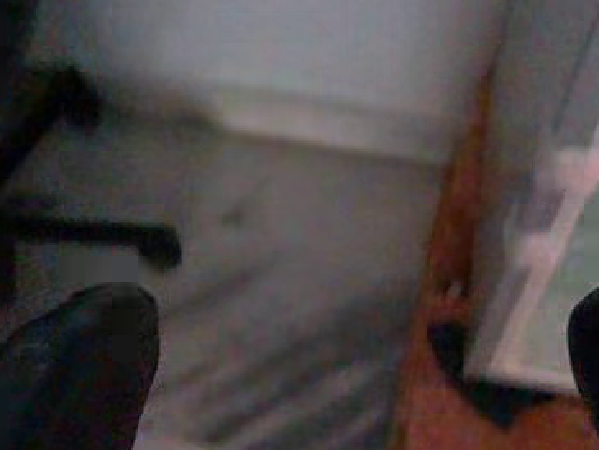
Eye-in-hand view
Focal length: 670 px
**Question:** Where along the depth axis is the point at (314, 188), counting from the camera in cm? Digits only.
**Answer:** 92.5

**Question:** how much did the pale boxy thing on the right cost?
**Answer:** i can't tell its price from a photo.

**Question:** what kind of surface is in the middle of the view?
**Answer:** a plain grey surface

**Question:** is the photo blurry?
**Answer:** yes, most of it looks quite blurry.

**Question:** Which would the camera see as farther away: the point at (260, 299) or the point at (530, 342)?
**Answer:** point at (260, 299)

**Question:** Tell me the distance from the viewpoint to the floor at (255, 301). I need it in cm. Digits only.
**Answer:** 85.6

